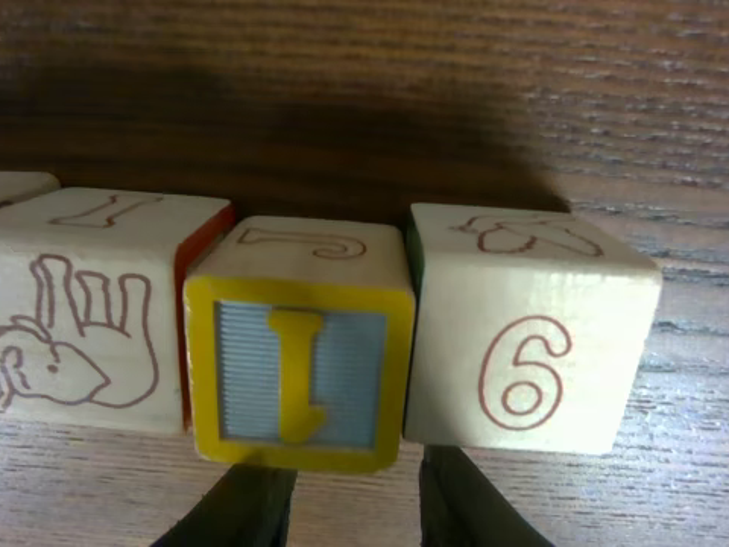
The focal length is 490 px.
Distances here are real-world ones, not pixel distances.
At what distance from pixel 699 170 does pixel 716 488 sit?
2.88 inches

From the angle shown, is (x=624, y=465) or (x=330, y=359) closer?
(x=330, y=359)

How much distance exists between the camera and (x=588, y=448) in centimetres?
7.1

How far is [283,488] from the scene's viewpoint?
0.089 meters

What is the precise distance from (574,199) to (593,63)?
0.023 metres

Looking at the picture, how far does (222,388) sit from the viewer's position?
0.067 meters

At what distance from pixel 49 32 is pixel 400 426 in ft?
0.281

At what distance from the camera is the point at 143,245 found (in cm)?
6.3

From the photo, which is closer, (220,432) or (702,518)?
(220,432)

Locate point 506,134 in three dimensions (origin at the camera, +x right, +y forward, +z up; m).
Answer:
(0.024, 0.086, 0.024)

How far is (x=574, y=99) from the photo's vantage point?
0.275ft

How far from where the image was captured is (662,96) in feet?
0.273

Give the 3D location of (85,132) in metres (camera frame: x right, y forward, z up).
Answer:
(-0.050, 0.087, 0.025)

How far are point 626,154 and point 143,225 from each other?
0.264 feet

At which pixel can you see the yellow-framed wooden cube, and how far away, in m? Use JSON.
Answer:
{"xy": [299, 373], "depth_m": 0.066}

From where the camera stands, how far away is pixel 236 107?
8.5 cm

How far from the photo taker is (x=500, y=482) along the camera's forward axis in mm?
112

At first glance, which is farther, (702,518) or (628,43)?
(702,518)
